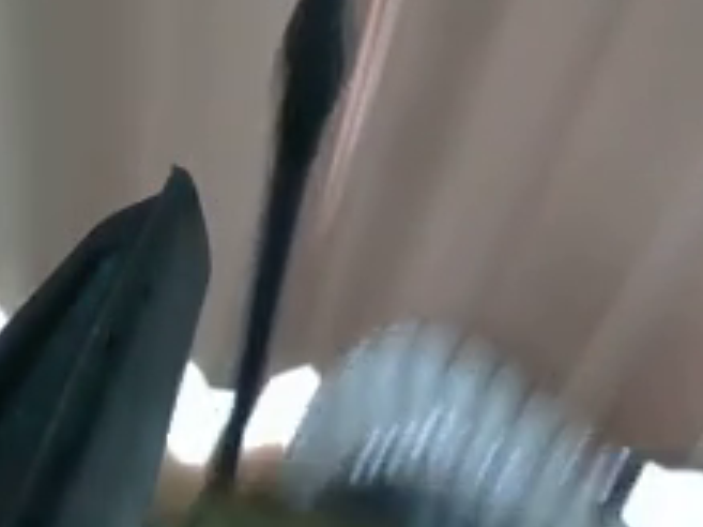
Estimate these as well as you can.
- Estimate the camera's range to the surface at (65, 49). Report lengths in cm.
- 89.2 cm.
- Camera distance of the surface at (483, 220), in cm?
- 101.3 cm.
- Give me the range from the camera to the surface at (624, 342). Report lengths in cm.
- 105.9 cm.
